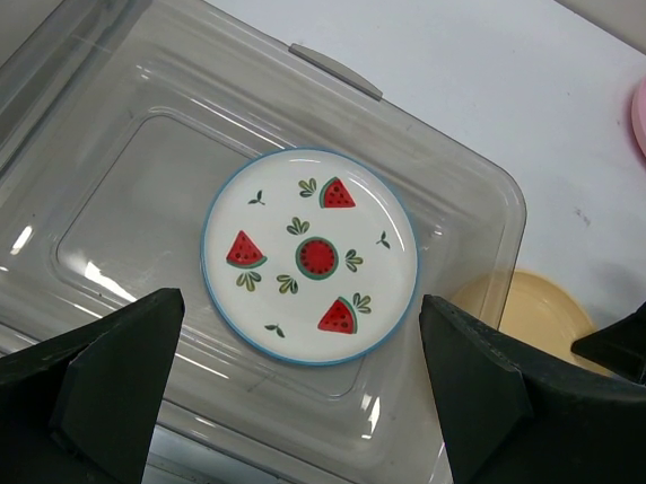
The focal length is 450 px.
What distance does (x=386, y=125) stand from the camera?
0.403 meters

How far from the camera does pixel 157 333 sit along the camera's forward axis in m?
0.127

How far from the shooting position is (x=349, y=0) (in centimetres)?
53.0

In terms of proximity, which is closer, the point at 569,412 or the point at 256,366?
the point at 569,412

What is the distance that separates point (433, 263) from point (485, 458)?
0.376 meters

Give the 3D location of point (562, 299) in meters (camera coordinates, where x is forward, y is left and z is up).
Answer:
(0.468, -0.253, -0.061)

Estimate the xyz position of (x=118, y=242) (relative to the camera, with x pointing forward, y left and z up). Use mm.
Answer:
(381, 178, 0)

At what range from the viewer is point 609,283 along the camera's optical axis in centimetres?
51.3

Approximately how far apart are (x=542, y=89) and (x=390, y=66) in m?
0.213

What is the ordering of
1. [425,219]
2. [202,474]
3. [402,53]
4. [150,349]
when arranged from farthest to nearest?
[402,53], [425,219], [202,474], [150,349]

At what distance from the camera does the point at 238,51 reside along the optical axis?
0.398 meters

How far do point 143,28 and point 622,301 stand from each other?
1.974ft

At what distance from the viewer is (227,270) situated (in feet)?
1.267

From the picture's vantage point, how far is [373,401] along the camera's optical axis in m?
0.402

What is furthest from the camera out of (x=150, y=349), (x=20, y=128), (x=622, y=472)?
(x=20, y=128)

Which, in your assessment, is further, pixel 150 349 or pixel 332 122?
pixel 332 122

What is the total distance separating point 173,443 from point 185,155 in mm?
256

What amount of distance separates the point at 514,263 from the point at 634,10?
48.6 cm

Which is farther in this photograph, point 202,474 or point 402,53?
point 402,53

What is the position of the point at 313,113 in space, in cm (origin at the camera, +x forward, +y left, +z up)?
(43.9, 1.0, 12.6)

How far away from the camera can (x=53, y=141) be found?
390mm

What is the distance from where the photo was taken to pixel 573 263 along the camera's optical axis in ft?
1.665

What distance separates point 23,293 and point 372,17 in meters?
0.468
